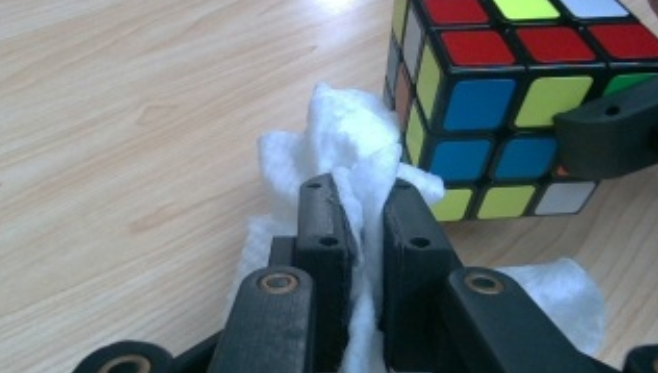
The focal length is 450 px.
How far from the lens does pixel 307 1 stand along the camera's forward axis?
303mm

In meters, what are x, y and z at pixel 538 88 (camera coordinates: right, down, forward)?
(0.048, -0.023, 0.107)

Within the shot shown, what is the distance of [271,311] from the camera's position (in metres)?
0.064

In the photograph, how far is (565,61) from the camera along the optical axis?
0.345 feet

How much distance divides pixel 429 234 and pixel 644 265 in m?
0.157

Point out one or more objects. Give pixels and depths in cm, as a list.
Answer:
- crumpled wipe (344, 144): 9.8 cm

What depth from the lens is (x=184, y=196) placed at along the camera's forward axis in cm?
18.9

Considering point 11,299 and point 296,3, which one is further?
point 296,3

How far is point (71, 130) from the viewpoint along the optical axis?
0.682ft

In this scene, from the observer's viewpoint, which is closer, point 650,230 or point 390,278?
point 390,278

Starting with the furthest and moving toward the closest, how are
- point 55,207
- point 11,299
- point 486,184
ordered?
point 55,207 → point 11,299 → point 486,184

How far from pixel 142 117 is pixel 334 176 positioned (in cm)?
15.4

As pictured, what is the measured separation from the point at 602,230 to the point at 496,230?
0.048 meters

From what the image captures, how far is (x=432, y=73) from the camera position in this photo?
0.369 feet

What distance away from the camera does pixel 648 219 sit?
0.205m

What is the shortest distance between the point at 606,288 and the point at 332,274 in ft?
0.495

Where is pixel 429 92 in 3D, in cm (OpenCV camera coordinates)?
(2.5, -2.3, 11.3)

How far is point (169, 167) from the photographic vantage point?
0.651 ft
